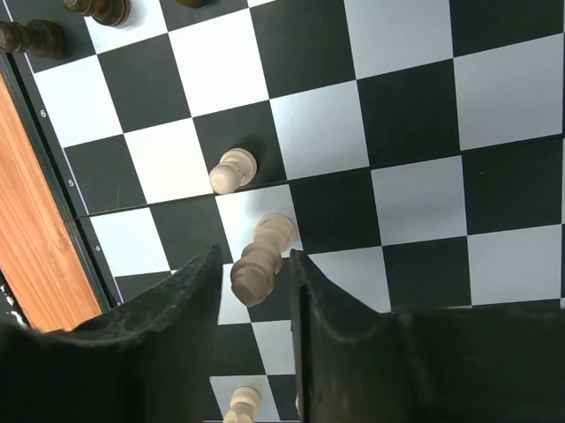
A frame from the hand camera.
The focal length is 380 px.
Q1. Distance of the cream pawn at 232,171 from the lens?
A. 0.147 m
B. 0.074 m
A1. A.

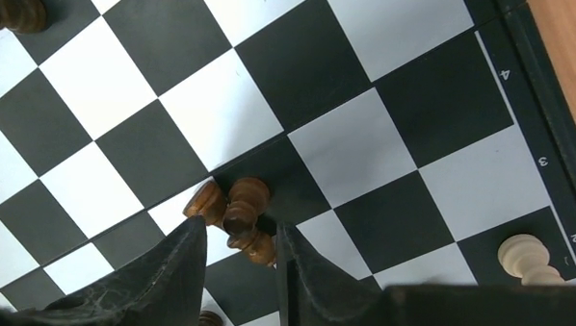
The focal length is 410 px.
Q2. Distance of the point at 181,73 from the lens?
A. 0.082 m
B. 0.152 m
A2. B.

